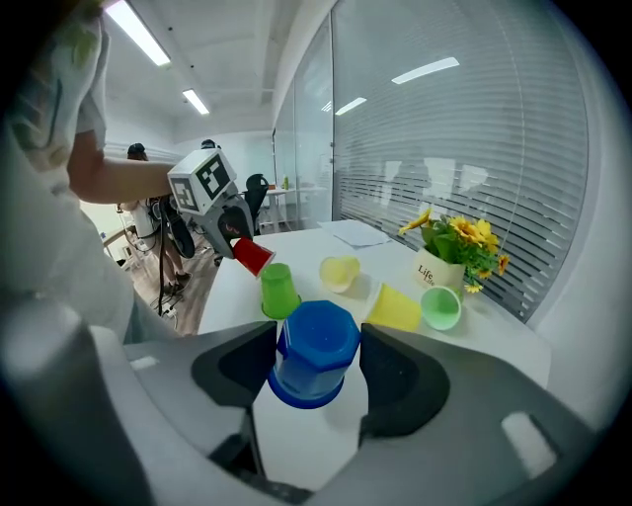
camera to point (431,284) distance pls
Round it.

27 centimeters

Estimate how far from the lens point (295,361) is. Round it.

7 centimeters

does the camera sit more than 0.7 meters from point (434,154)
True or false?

False

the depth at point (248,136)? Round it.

346 centimeters

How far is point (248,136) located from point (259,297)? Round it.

503 centimeters

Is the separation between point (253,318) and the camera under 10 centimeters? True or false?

False

